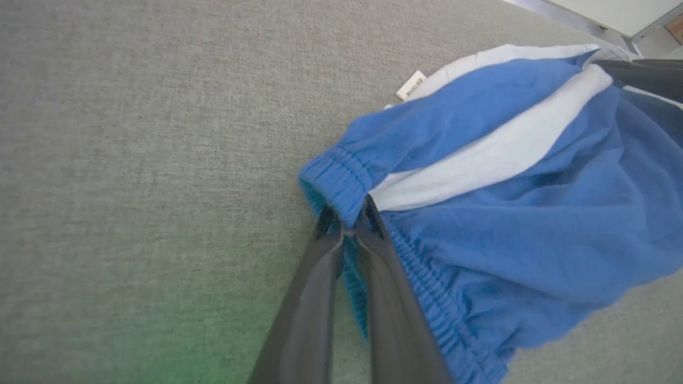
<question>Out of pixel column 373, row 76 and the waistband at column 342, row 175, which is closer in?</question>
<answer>The waistband at column 342, row 175.</answer>
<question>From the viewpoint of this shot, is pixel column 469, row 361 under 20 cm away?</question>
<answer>Yes.</answer>
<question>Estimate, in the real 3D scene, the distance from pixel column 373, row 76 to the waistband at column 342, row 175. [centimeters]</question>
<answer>7.5 cm.</answer>
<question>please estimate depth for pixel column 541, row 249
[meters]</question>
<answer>0.107 m.</answer>
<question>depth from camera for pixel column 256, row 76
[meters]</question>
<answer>0.120 m.</answer>
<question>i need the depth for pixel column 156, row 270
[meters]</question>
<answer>0.086 m.</answer>
